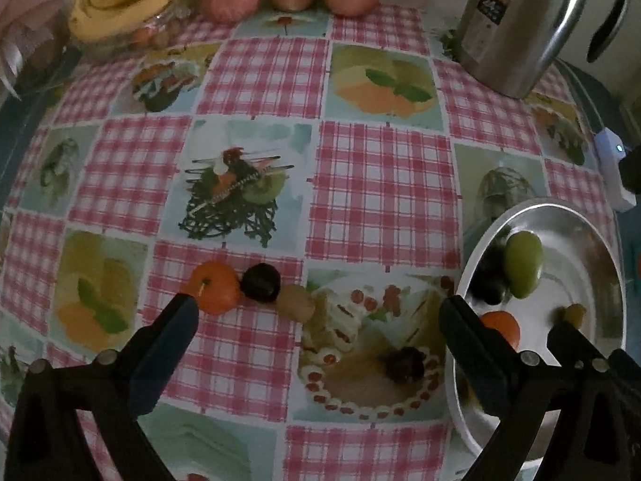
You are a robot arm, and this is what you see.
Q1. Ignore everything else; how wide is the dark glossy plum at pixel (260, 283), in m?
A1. 0.027 m.

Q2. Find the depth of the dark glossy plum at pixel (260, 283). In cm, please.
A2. 18.3 cm.

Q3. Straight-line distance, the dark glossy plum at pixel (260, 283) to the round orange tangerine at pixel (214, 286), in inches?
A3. 1.2 in.

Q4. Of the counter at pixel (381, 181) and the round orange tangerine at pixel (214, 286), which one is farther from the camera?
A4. The counter.

